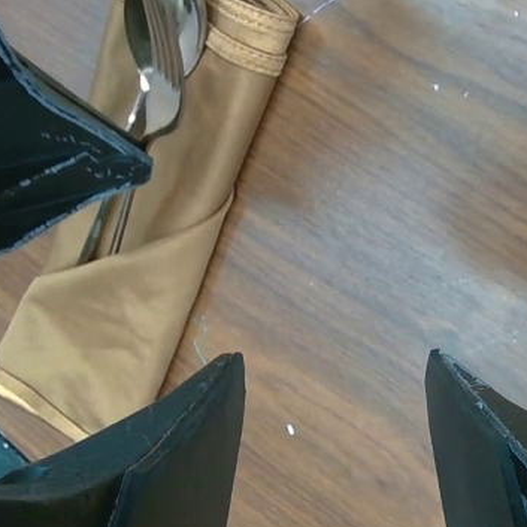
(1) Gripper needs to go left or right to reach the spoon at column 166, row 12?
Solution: left
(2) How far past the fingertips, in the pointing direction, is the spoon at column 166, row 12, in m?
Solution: around 0.158 m
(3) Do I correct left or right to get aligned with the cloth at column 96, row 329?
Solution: left
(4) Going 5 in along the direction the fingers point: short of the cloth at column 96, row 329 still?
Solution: no
